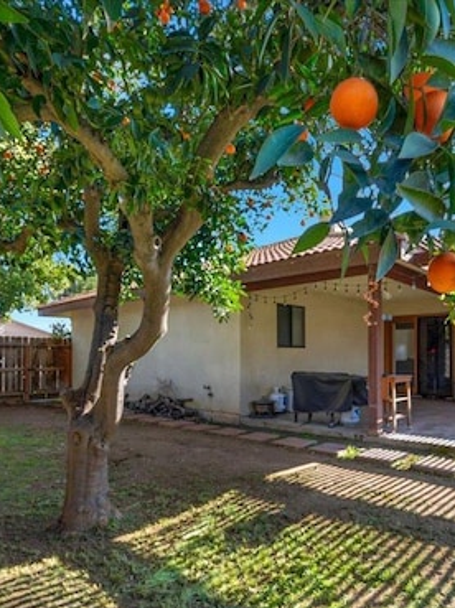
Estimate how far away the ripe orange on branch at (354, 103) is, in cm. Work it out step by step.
Edge pixels: (353, 76), (353, 130)
Real size ~ 10.9 cm
Size in the image = 130 - 76 = 54 px
Focal length ~ 460 px
Distance = focal length * real size / size in the image = 460 * 10.9 / 54 = 92.9 cm
